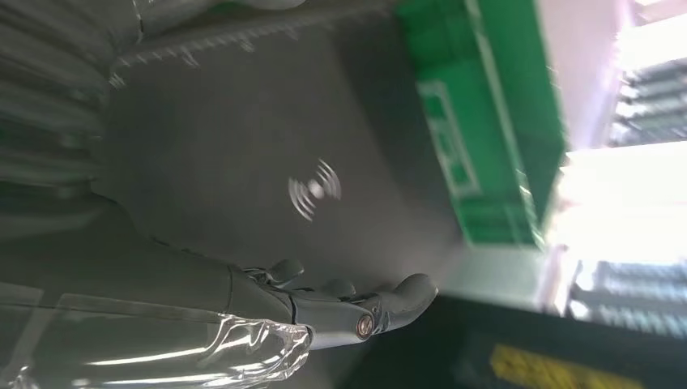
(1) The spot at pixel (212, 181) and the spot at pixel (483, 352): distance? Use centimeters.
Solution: approximately 25.2 centimeters
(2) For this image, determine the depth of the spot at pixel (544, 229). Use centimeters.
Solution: approximately 51.9 centimeters
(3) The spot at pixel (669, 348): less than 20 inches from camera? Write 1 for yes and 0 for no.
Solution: 1
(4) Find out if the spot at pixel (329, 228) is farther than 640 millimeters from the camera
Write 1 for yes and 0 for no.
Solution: 0
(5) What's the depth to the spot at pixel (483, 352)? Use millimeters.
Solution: approximately 286 millimeters
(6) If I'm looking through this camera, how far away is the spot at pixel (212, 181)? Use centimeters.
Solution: approximately 23.9 centimeters
